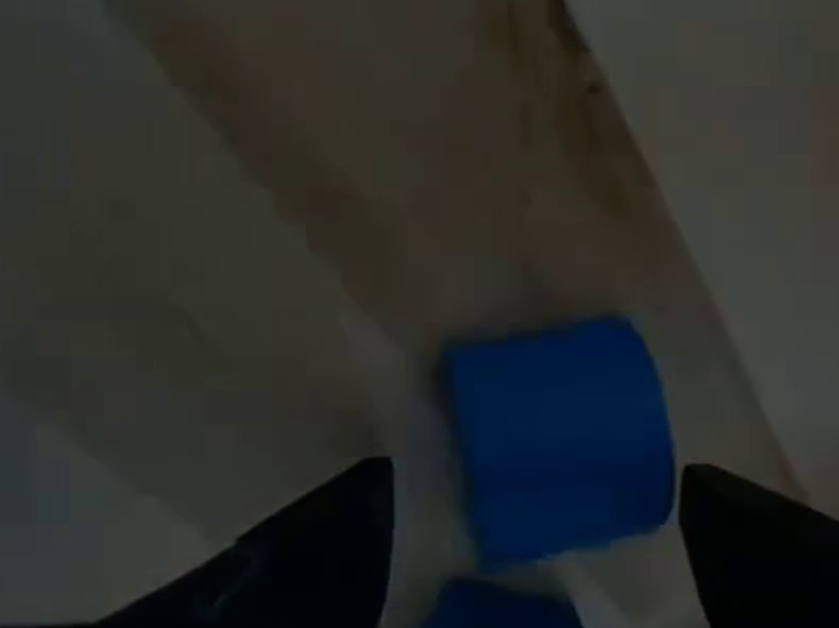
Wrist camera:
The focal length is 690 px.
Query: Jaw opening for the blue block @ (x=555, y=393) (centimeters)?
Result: Approx. 3.2 centimeters.
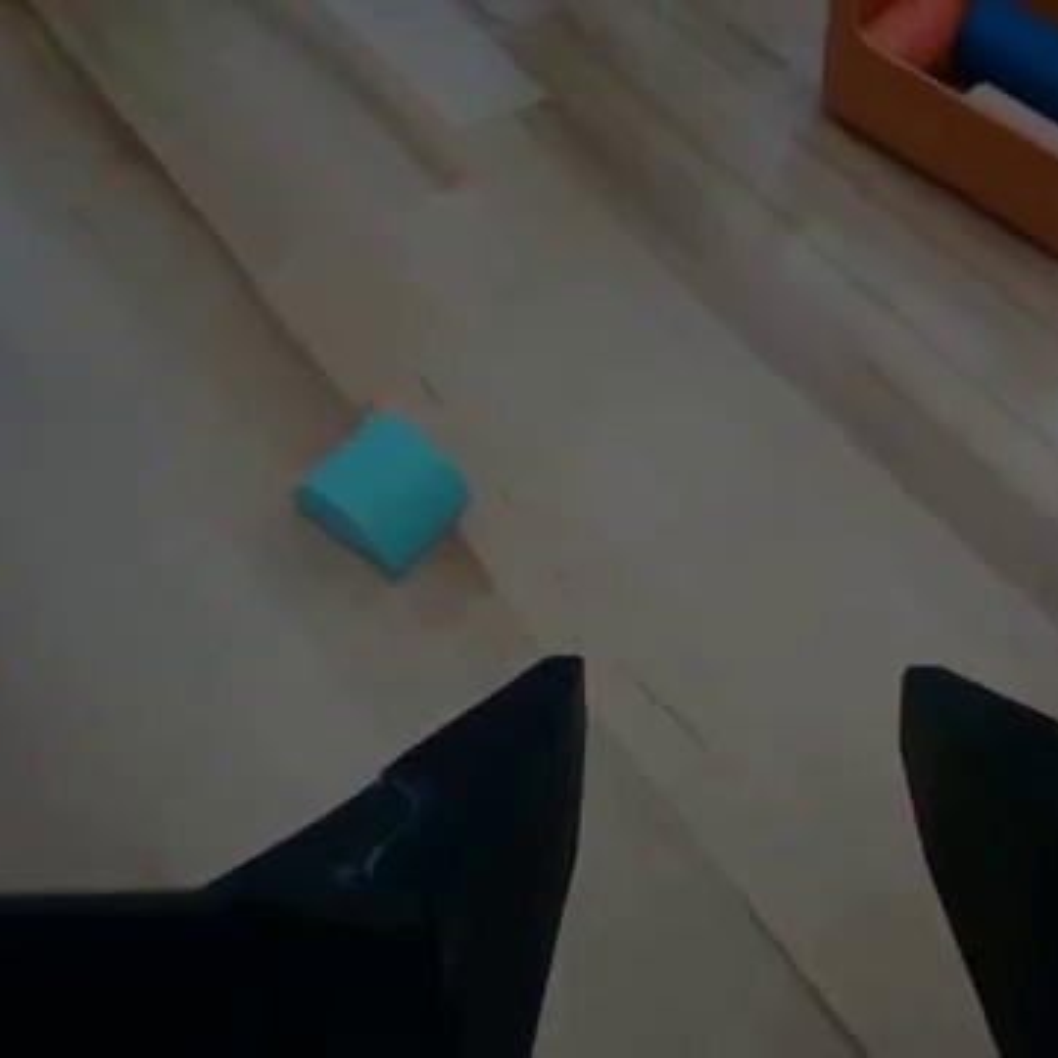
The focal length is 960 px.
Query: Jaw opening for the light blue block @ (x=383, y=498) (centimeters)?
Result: Approx. 3.2 centimeters.
